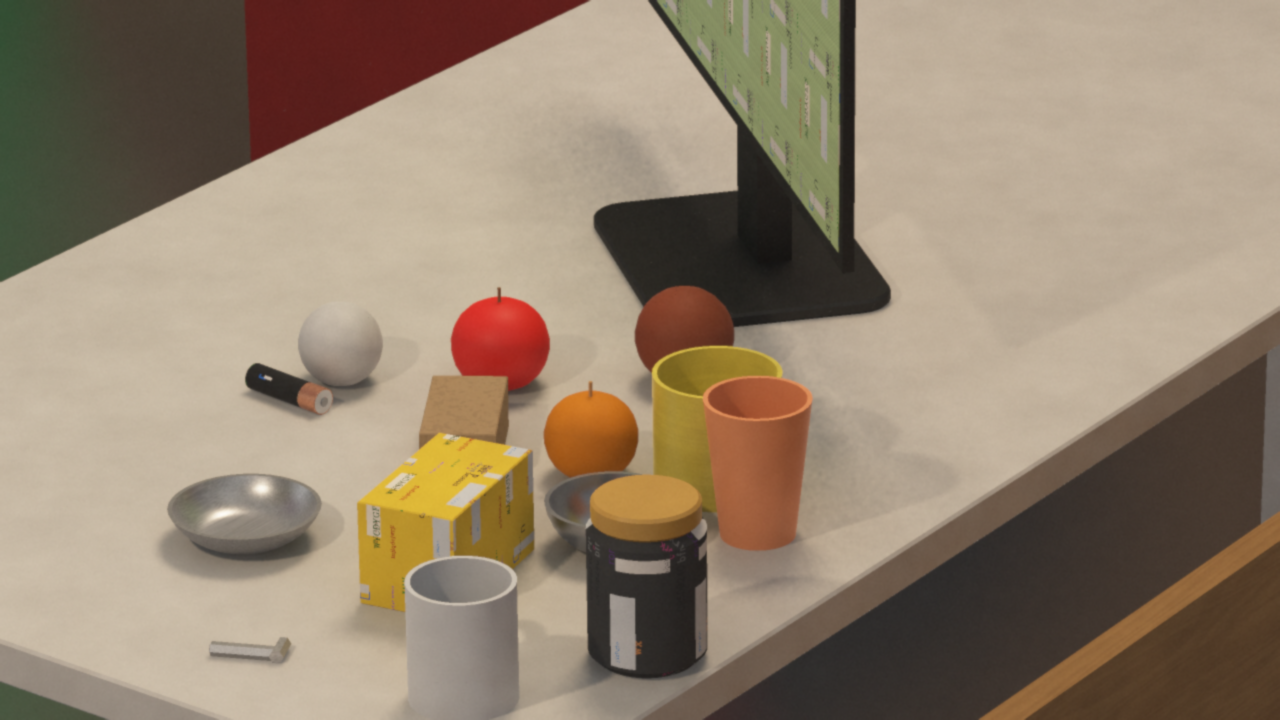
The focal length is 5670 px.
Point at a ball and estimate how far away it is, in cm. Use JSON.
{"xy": [681, 323], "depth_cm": 374.8}
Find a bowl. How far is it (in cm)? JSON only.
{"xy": [244, 512], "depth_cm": 360.2}
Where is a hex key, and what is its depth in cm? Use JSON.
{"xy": [251, 650], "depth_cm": 342.1}
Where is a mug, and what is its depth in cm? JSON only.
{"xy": [462, 638], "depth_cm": 332.3}
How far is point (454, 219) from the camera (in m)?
4.058
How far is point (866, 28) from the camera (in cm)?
440.6
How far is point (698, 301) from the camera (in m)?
3.758
